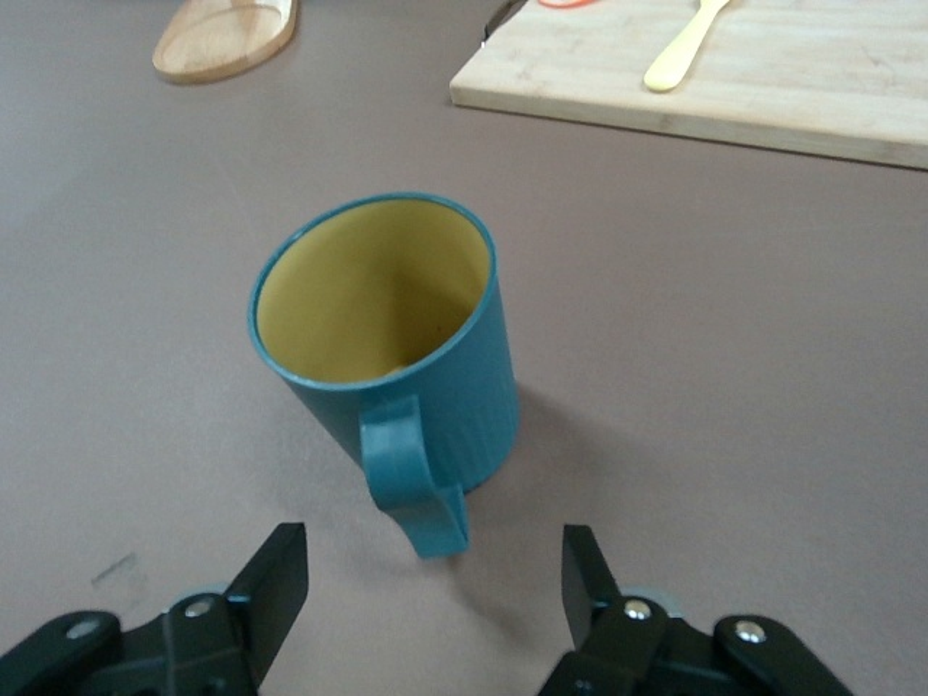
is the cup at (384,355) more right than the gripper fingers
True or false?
false
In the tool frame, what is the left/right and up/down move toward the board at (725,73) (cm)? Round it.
17 centimeters right; 22 centimeters up
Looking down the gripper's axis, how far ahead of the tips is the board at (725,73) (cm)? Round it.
approx. 20 centimeters
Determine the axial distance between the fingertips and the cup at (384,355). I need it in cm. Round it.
approx. 9 centimeters
